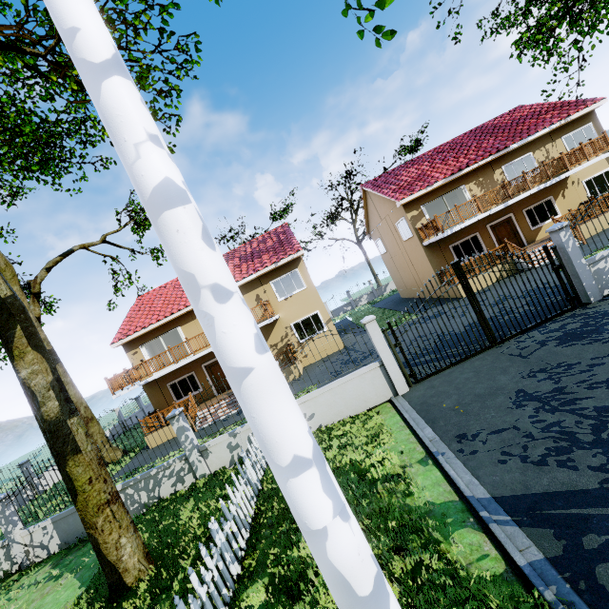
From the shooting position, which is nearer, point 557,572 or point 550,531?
point 557,572

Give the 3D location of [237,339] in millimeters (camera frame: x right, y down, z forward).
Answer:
(-302, 156, 1371)

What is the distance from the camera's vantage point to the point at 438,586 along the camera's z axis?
12.3 ft

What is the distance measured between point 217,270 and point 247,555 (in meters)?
6.12

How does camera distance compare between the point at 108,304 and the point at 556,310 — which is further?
the point at 108,304

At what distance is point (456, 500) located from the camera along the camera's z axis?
15.8 ft

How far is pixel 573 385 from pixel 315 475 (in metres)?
6.98

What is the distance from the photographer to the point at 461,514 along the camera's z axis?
4.54 m

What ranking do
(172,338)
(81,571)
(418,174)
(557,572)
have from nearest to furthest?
(557,572)
(81,571)
(418,174)
(172,338)

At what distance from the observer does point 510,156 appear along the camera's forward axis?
18.9 metres

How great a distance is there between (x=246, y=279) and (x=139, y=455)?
1205cm

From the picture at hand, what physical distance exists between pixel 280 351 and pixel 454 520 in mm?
15613

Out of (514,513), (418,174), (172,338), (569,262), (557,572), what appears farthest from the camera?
(172,338)

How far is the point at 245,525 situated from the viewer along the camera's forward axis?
595cm

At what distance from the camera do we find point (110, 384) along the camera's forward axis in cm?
1702

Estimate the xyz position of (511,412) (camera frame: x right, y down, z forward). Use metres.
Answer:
(4.13, 2.15, 6.07)

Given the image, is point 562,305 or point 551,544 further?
point 562,305

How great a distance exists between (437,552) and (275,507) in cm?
349

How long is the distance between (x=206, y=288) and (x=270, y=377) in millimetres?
497

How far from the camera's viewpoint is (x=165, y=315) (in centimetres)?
1911

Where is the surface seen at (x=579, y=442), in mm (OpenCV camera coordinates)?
(4237, 2122, 4699)

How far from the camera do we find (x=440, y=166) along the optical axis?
20.0 m

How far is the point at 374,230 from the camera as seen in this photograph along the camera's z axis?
27359 mm
